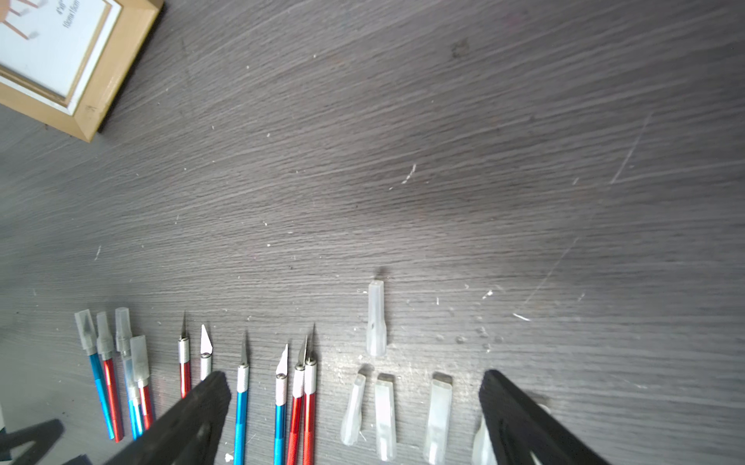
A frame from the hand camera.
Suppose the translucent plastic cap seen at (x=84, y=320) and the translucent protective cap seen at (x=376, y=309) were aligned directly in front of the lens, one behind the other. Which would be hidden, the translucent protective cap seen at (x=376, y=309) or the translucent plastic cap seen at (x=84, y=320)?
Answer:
the translucent plastic cap
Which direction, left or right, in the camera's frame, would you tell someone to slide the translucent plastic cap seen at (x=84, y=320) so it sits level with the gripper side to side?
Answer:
right
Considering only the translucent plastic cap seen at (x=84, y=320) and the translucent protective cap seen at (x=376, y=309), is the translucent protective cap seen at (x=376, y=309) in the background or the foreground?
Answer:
the foreground
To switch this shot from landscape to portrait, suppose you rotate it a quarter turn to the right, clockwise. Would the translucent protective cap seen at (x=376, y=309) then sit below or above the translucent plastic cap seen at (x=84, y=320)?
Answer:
below
